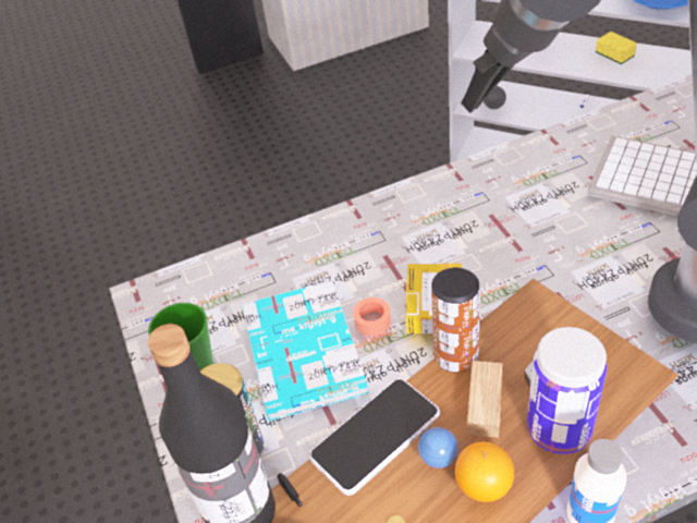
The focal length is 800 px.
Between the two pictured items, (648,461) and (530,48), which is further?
(648,461)

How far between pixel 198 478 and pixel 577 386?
1.211 feet

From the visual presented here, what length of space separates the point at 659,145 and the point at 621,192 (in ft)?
0.398

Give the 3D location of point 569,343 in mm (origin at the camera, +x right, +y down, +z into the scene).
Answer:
(219, 82, 797)

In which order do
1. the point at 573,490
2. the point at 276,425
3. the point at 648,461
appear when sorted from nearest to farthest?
the point at 573,490 < the point at 648,461 < the point at 276,425

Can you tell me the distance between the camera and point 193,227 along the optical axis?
93.90 inches

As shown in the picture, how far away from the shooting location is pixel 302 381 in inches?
37.66

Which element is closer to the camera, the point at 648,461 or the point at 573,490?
the point at 573,490

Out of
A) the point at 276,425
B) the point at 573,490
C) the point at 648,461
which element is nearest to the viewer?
the point at 573,490

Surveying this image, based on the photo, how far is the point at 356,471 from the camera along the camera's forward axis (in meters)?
0.872

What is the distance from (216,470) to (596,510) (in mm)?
363

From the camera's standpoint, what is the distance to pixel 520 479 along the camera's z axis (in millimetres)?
854

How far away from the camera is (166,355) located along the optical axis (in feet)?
2.088

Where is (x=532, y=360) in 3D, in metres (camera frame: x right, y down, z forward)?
(0.219, 0.117, 0.957)

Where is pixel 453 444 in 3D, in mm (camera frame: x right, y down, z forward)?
(112, 194, 853)

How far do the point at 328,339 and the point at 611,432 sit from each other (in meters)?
0.346

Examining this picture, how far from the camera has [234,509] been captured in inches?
30.83

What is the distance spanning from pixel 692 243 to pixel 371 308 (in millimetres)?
388

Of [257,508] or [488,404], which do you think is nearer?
[257,508]

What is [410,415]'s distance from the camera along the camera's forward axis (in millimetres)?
912

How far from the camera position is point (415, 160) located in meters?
2.489

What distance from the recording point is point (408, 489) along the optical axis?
2.820 ft

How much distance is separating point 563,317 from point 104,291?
1566mm
